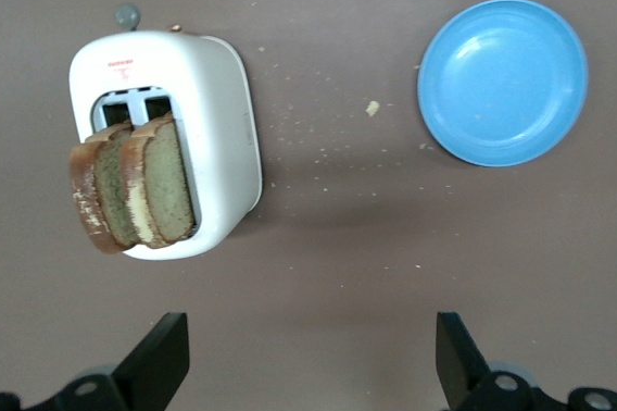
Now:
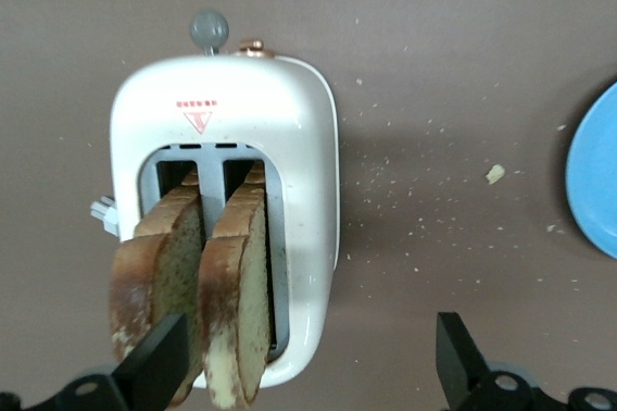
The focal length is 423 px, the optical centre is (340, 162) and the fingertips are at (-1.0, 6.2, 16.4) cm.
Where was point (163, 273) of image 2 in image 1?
[103, 162]
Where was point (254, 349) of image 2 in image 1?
[170, 213]
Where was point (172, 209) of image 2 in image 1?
[110, 129]
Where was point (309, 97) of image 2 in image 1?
[195, 51]
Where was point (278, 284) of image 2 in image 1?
[191, 182]
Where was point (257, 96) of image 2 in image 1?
[158, 53]
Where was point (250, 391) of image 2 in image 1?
[165, 234]
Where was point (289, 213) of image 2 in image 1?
[188, 129]
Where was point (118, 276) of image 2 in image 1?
[74, 161]
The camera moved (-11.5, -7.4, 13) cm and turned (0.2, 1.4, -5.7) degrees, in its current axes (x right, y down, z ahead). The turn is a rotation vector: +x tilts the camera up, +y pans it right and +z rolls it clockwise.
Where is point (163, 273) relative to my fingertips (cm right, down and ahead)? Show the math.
Match in image 1: (103, 162)
Lens distortion: small
Corrected for the turn = (103, 162) rotated by (-0.2, -1.4, 5.7) degrees = (90, 139)
Disparity in y = 139 - 273 = -134 px
Pixels from centre = 139 - 162 = -23 px
Depth = (focal length × move down - pixels from centre × move ahead) / disparity = (423 × (-7.4) - (-23) × 13) / (-134) = (-3130.2 - (-299)) / (-134) = -2831.2 / (-134) = 21.1 cm
Right of the camera = (x - centre x) × depth / focal length = (163 - 340) × 21.1 / 423 = -8.8 cm
Down from the camera = (y - centre y) × depth / focal length = (273 - 162) × 21.1 / 423 = 5.5 cm
From the fingertips = (right, down, depth) - fingertips = (-8.8, 5.5, 21.1) - (-1.0, 6.2, 16.4) = (-7.8, -0.7, 4.7) cm
Between the fingers? no
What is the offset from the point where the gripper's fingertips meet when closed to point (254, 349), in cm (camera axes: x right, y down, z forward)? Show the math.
Match in image 1: (170, 213)
Lens distortion: small
Corrected for the turn = (170, 213) rotated by (-0.2, -1.4, 5.7) degrees = (153, 197)
Disparity in y = 197 - 349 = -152 px
Pixels from centre = 197 - 162 = 35 px
Depth = (focal length × move down - pixels from centre × move ahead) / disparity = (423 × (-7.4) - 35 × 13) / (-152) = (-3130.2 - 455) / (-152) = -3585.2 / (-152) = 23.6 cm
Right of the camera = (x - centre x) × depth / focal length = (254 - 340) × 23.6 / 423 = -4.8 cm
Down from the camera = (y - centre y) × depth / focal length = (349 - 162) × 23.6 / 423 = 10.4 cm
From the fingertips = (right, down, depth) - fingertips = (-4.8, 10.4, 23.6) - (-1.0, 6.2, 16.4) = (-3.8, 4.2, 7.2) cm
Between the fingers? no
